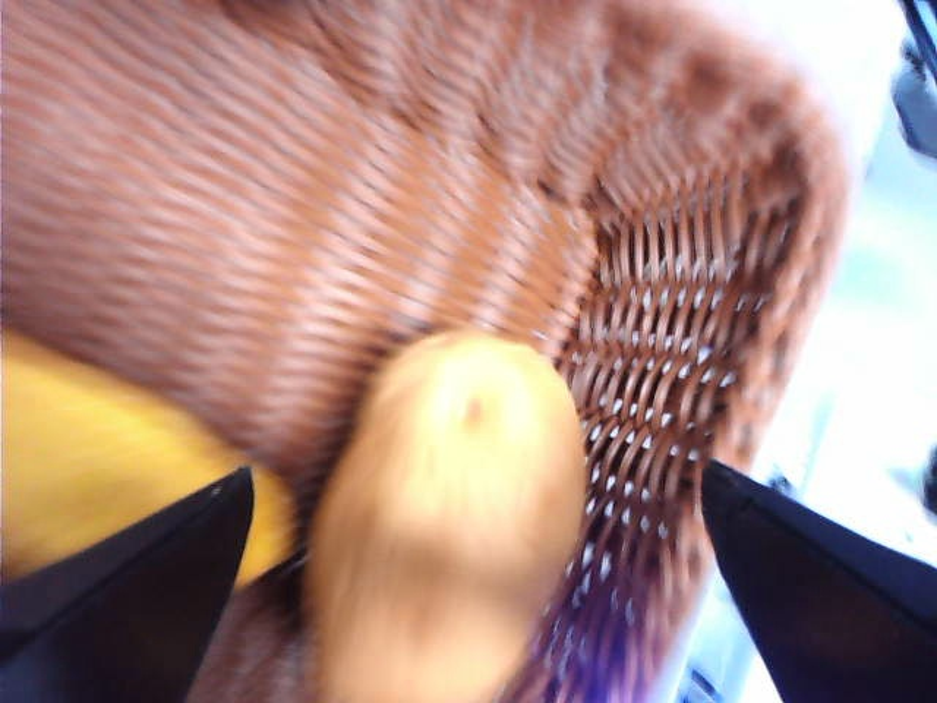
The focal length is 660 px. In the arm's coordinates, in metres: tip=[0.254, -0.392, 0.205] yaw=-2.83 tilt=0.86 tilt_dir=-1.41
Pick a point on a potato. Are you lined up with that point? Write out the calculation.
Potato: at (447, 506)
Where the gripper would land if lowered straight down: (445, 544)
Error right in the image ≈ 0.000 m
Error up in the image ≈ 0.010 m
Image right, in the arm's axes = (cos(yaw), sin(yaw)) = (cos(-2.83), sin(-2.83)) = (-0.952, -0.307)
Image up, in the arm's axes = (-sin(yaw), cos(yaw)) = (0.307, -0.952)
Move = error right × image right + error up × image up = 0.000 × (-0.952, -0.307) + 0.010 × (0.307, -0.952) = (0.003, -0.010) m
Target = tip + move = (0.254, -0.392) + (0.003, -0.010) = (0.257, -0.402) m
Distance to move = √(0.003² + (-0.010)²) = 0.010 m
Lined up (within 0.02 m)? 0.010 < 0.02, so yes
